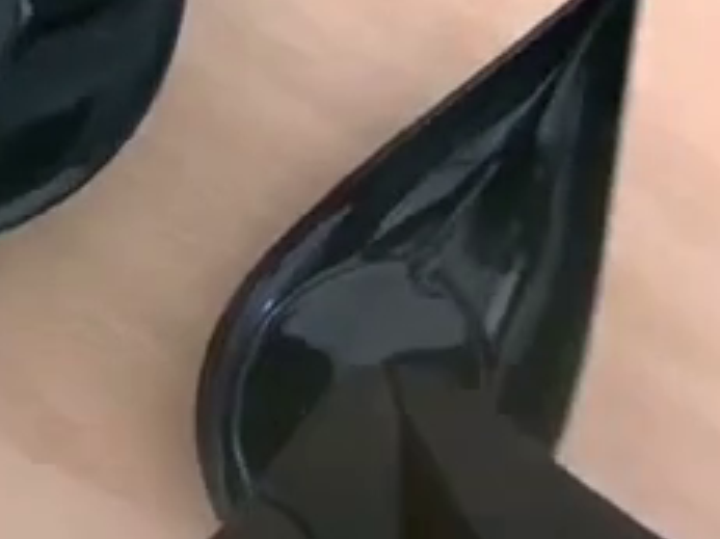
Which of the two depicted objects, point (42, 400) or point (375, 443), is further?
point (42, 400)

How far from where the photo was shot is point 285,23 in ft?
0.495

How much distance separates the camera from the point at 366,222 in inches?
5.53

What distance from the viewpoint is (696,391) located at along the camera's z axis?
171 millimetres

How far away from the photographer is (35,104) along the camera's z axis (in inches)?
4.76

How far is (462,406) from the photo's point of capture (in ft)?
0.308

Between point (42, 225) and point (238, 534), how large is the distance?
88 millimetres

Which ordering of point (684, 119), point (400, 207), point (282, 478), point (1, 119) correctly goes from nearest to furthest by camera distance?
point (282, 478) < point (1, 119) < point (400, 207) < point (684, 119)

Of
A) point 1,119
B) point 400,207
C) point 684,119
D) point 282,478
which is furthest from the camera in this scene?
point 684,119

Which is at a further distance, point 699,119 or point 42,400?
point 699,119

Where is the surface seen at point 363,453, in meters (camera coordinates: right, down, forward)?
(0.000, 0.015, 0.082)

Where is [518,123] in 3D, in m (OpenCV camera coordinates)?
(0.022, -0.020, 0.140)

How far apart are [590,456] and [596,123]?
0.057 m

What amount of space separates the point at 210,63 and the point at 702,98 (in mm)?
82

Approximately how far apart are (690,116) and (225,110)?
0.254ft

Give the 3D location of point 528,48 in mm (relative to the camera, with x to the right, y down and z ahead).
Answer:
(23, -30, 139)

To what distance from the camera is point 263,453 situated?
5.66 inches

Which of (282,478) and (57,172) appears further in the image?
(57,172)

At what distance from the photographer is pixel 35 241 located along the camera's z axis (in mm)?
143

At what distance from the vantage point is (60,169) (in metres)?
0.122

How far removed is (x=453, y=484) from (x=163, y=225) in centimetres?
8.1

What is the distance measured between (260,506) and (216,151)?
8.6 centimetres

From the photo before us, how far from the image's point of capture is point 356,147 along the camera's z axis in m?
0.154
